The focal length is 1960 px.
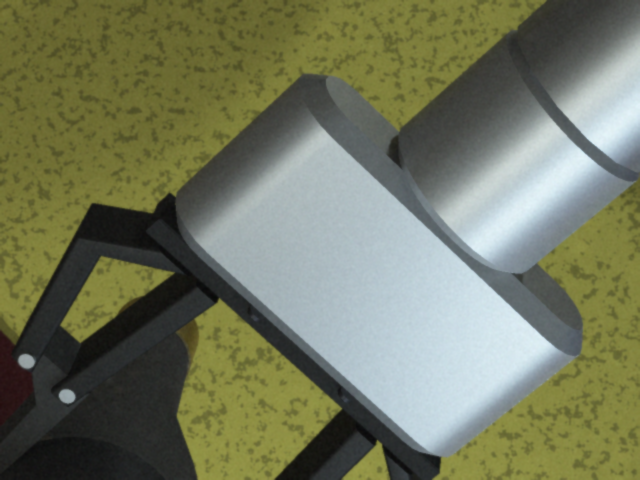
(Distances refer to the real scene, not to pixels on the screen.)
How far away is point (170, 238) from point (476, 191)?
0.09 metres

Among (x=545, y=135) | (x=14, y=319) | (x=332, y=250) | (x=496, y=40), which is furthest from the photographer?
(x=496, y=40)

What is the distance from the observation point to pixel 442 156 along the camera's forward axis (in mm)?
492

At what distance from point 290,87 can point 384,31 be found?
1.632ft

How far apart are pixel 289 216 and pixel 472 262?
49mm

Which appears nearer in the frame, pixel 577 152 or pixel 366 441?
pixel 577 152

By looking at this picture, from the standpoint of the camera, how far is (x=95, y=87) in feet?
3.22

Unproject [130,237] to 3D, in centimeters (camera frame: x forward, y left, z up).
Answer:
(52.4, 5.1, 0.1)

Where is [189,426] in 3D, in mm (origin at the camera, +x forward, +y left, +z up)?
(911, 61, -87)

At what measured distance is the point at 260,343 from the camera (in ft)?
3.05

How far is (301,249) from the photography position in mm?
511

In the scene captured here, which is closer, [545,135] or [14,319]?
[545,135]

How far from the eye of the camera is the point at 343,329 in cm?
52.0

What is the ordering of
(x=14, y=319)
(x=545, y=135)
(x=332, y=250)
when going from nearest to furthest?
(x=545, y=135) → (x=332, y=250) → (x=14, y=319)

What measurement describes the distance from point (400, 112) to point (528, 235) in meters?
0.49

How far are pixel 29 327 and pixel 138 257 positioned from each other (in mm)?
39

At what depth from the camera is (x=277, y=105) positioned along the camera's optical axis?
506 millimetres

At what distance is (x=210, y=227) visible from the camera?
0.51m

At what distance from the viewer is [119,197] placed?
3.141 feet

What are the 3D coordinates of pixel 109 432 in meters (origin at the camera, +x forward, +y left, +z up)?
(0.566, 0.061, -0.056)

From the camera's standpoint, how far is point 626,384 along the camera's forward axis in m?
0.93

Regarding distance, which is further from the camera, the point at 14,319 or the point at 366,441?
the point at 14,319

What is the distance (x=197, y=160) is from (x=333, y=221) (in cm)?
46.5
